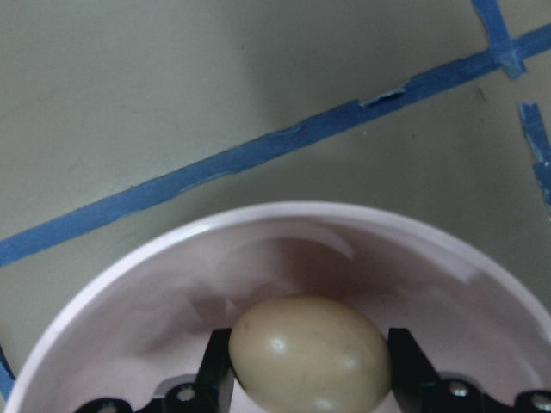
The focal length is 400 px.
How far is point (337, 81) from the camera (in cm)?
15.8
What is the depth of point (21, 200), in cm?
15.7
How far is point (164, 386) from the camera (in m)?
0.117
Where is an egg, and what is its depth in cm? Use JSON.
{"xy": [306, 353], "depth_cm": 12.5}
